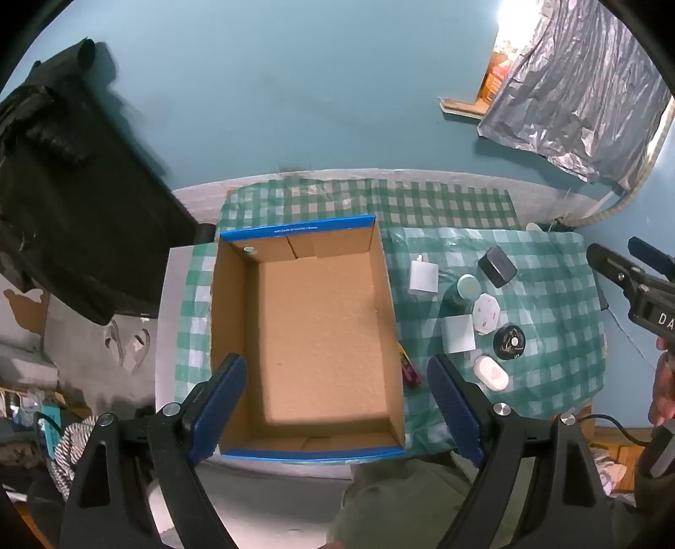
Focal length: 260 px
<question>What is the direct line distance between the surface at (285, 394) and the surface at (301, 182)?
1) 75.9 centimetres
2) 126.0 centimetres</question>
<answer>1) 75.9 centimetres</answer>
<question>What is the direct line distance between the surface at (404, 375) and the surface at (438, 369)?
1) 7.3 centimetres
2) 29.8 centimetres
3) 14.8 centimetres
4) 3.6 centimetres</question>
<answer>2) 29.8 centimetres</answer>
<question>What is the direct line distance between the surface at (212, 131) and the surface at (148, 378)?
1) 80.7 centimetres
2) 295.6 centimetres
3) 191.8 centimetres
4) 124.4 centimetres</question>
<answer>4) 124.4 centimetres</answer>
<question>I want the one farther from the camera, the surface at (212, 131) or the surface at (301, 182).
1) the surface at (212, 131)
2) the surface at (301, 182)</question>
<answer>2) the surface at (301, 182)</answer>
